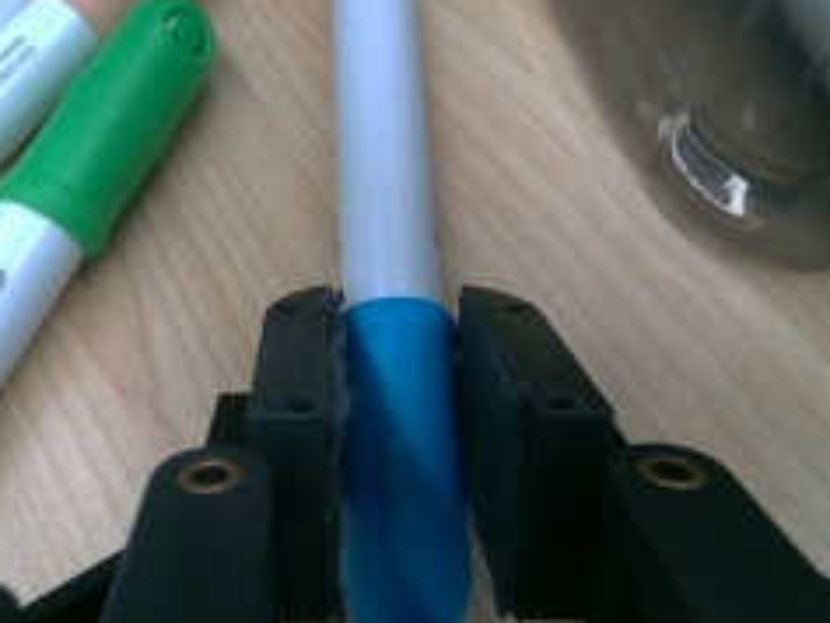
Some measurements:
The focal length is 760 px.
The light blue marker seen at (x=386, y=176) and the green-capped marker seen at (x=103, y=124) sit about 5 centimeters from each other.
The distance from the camera to the green-capped marker seen at (x=103, y=124) is 12 centimeters.
